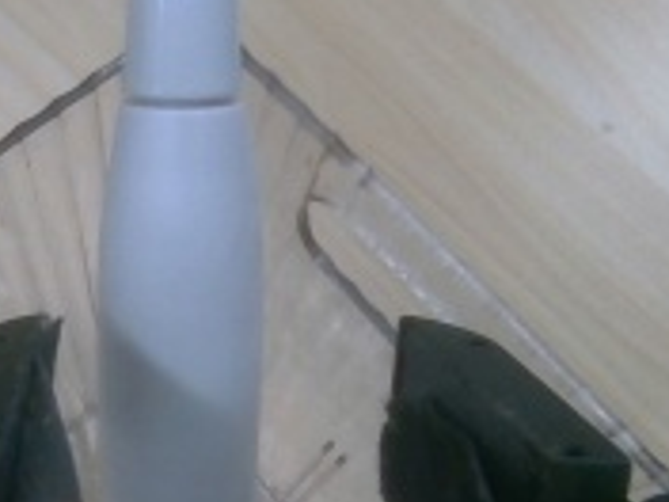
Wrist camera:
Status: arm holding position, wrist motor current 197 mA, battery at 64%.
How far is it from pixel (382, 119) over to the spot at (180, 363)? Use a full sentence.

In the real scene, pixel (382, 119) and the spot at (180, 363) are separated by 16.8 centimeters, point to point.

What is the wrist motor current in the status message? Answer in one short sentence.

The wrist motor current is 197 mA.

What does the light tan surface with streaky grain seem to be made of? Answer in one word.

Wood

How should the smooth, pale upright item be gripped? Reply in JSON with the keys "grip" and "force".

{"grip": "close on both sides of the wide body, below the seam", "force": "gentle but firm enough to stop it slipping"}

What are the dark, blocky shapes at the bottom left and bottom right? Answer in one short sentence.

They look like the two fingers of the gripper.

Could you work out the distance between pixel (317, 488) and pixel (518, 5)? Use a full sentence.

From pixel (317, 488) to pixel (518, 5) it is 17.9 centimeters.

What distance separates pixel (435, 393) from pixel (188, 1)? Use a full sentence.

Pixel (435, 393) and pixel (188, 1) sit about 4.8 centimeters from each other.

